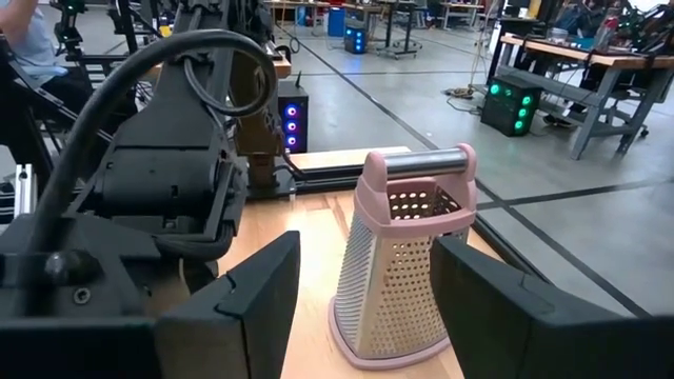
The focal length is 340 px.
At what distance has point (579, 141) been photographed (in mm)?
2960

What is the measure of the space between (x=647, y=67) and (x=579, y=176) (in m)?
0.97

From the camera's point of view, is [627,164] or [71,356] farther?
[627,164]

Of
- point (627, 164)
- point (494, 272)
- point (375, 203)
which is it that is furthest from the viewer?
point (627, 164)

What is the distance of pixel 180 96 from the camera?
0.759 feet

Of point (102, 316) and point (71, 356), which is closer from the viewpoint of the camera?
point (71, 356)

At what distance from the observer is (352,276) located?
369 millimetres

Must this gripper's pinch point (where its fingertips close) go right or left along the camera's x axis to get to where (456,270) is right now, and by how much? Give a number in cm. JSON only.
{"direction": "right", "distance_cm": 2.0}

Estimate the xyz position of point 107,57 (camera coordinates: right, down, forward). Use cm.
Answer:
(-109.6, -62.3, 163.3)

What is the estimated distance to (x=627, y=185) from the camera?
2.60 metres

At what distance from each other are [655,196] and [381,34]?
5.38 m

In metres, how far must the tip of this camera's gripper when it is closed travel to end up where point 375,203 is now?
0.20

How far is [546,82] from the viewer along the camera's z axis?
10.320 ft

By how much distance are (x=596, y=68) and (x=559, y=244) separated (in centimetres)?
191.9

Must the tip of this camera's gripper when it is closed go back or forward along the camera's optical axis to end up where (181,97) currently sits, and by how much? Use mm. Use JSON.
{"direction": "forward", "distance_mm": 121}

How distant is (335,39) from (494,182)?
5.34 meters

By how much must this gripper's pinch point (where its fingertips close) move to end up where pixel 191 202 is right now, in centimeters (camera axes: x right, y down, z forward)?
(-8.9, -1.0, 7.8)

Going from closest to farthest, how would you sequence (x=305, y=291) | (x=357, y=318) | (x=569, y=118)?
1. (x=357, y=318)
2. (x=305, y=291)
3. (x=569, y=118)

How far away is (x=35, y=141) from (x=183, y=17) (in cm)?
41.8

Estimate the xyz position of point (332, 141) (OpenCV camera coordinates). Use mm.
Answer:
(-26, -400, 3039)

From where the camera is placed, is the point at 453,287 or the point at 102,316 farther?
the point at 102,316

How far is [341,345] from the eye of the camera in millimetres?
407

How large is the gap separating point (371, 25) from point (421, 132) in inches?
158.10

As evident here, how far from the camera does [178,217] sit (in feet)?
0.59

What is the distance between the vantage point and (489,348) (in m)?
0.07

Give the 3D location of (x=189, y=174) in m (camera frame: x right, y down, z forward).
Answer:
(-0.082, -0.007, 0.191)

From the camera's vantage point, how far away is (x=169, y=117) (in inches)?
8.55
